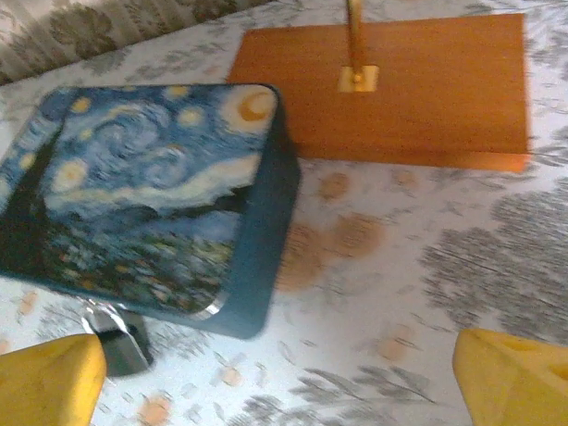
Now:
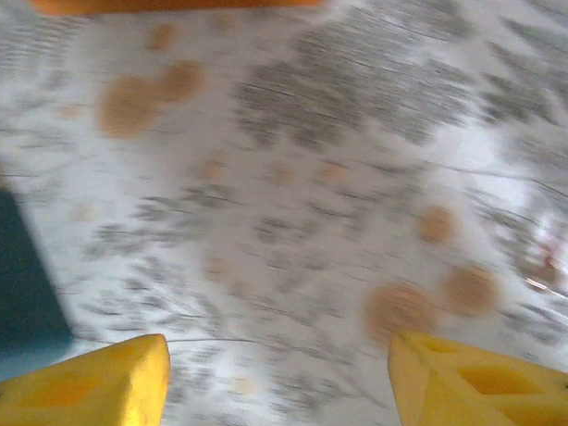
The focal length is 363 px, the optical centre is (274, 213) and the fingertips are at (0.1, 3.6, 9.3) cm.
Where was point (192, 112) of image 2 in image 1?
[368, 272]
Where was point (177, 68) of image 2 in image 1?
[350, 220]
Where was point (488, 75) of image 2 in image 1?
out of view
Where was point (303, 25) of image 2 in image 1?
[506, 193]
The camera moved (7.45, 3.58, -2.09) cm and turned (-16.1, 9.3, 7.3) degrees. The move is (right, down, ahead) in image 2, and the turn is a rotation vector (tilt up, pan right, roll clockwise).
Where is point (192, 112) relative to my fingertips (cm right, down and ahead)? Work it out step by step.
Same point in image 1: (368, 272)
Lens distortion: small
Without the rotation = (368, 272) rotated by (16.1, -9.3, -7.3) degrees = (307, 161)
Parallax in x = 307 − 192 = 115 px
Pixels from centre = 307 − 274 = 33 px
Depth = (focal length × move right − pixels from centre × move ahead) / parallax = (363 × 7.45 − 33 × (-2.09)) / 115 = (2704.35 − (-68.97)) / 115 = 2773.32 / 115 = 24.1 cm
Right of the camera = (x − centre x) × depth / focal length = (192 − 274) × 24.1 / 363 = -5.4 cm
Down from the camera = (y − centre y) × depth / focal length = (112 − 213) × 24.1 / 363 = -6.7 cm
Offset = (right, down, depth) − fingertips = (-5.4, -6.7, 24.1) − (0.1, 3.6, 9.3) = (-5.5, -10.3, 14.8) cm
Between the fingers? no
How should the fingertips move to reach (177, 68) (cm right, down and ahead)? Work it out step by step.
Same point in image 1: (350, 220)
Lens distortion: small
Without the rotation = (350, 220) rotated by (16.1, -9.3, -7.3) degrees = (285, 110)
Parallax in x = 285 − 177 = 108 px
Pixels from centre = 285 − 274 = 11 px
Depth = (focal length × move right − pixels from centre × move ahead) / parallax = (363 × 7.45 − 11 × (-2.09)) / 108 = (2704.35 − (-22.99)) / 108 = 2727.34 / 108 = 25.3 cm
Right of the camera = (x − centre x) × depth / focal length = (177 − 274) × 25.3 / 363 = -6.8 cm
Down from the camera = (y − centre y) × depth / focal length = (68 − 213) × 25.3 / 363 = -10.1 cm
Offset = (right, down, depth) − fingertips = (-6.8, -10.1, 25.3) − (0.1, 3.6, 9.3) = (-6.9, -13.7, 16.0) cm
Between the fingers? no
